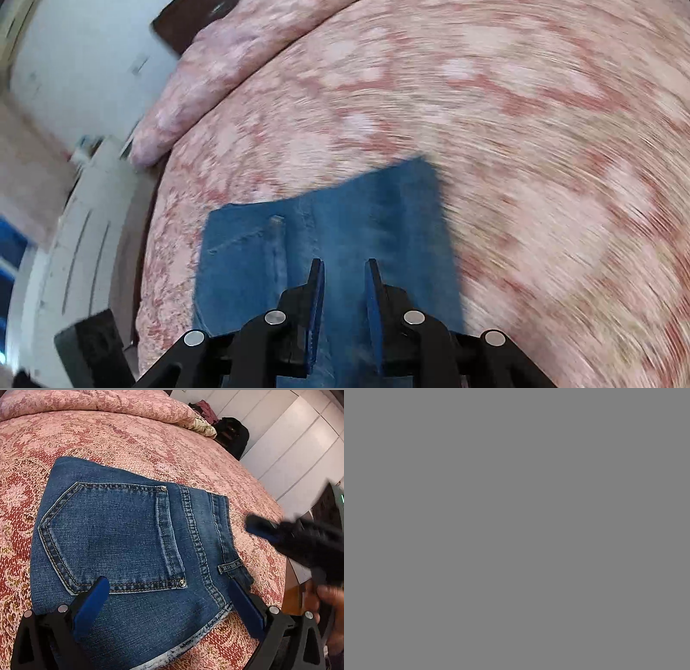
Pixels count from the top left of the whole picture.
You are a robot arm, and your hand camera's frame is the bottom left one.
By my estimate, the black bag near (234, 436) is 63.7 in from the camera.
Of the pink bedspread near (120, 438) and the blue denim pants near (130, 550), the shallower in depth is the blue denim pants.
From the lens, pixel (267, 589) is about 9.6 in away.
The estimated distance from pixel (228, 446) to the pink bedspread near (120, 438) is 77.0 in.
The camera sees pixel (58, 444) at a depth of 7.4 in.
The estimated distance from the blue denim pants near (130, 550) to the black bag near (234, 436) is 87.2 in.
For pixel (271, 561) versus pixel (203, 520), the deeper object is pixel (271, 561).
